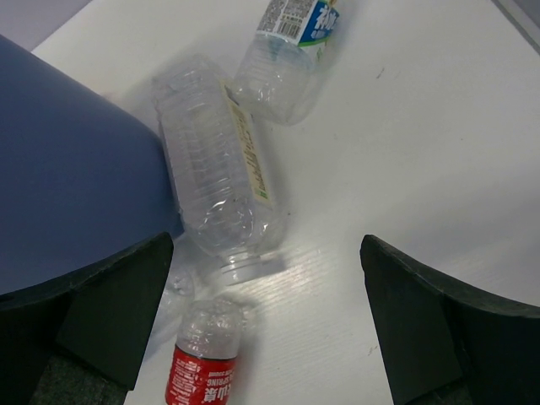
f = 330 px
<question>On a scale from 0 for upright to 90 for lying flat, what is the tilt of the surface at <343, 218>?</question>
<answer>90 deg</answer>
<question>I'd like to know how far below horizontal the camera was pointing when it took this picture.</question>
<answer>69 deg</answer>
